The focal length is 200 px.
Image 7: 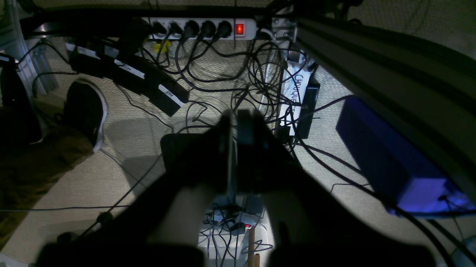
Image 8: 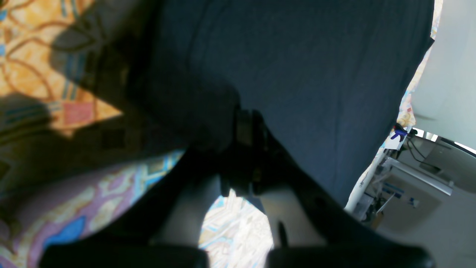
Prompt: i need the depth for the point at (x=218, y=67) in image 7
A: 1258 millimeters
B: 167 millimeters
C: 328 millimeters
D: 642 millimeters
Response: D

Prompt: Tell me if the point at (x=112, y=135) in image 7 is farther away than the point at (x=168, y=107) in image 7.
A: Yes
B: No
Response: A

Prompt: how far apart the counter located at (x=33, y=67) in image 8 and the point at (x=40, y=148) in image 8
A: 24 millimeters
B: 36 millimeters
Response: A

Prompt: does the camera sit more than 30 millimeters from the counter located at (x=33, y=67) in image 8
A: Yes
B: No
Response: A

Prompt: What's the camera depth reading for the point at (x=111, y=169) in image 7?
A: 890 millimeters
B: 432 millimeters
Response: A

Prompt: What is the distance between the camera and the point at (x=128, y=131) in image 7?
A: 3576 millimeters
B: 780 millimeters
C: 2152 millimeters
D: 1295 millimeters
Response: B

